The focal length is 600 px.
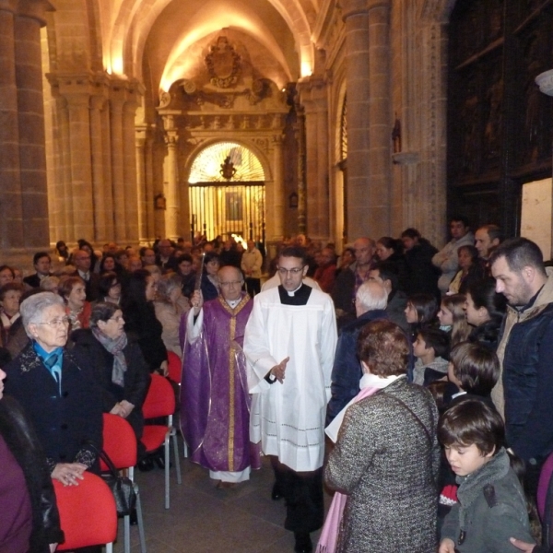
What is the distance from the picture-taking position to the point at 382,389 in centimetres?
243

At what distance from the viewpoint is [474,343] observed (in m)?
2.91

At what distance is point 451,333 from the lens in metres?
3.86

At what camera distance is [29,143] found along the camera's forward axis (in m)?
9.06

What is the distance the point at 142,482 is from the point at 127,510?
2.10 m

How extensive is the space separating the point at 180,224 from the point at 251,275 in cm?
1236

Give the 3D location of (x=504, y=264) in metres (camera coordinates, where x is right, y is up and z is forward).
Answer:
(1.03, 0.06, 2.72)

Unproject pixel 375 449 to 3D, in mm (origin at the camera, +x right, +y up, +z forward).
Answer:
(382, -667, 2330)

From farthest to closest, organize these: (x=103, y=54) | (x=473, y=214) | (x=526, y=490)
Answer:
1. (x=103, y=54)
2. (x=473, y=214)
3. (x=526, y=490)

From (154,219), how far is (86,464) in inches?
882

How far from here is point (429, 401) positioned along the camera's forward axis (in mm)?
2500

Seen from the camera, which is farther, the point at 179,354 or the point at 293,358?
the point at 179,354

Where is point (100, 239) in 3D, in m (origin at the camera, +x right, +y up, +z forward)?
(-4.70, 0.99, 16.08)

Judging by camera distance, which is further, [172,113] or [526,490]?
[172,113]

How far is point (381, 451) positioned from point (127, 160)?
1655 centimetres

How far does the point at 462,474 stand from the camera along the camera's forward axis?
2.28m

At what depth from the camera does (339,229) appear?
615 inches

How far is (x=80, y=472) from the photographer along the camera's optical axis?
2857 mm

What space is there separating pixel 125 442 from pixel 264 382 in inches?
36.3

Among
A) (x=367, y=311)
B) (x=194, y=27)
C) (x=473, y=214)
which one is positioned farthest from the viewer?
(x=194, y=27)

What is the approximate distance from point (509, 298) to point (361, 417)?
0.96 metres

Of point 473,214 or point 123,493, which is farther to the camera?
point 473,214

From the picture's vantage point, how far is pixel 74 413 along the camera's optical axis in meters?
3.08
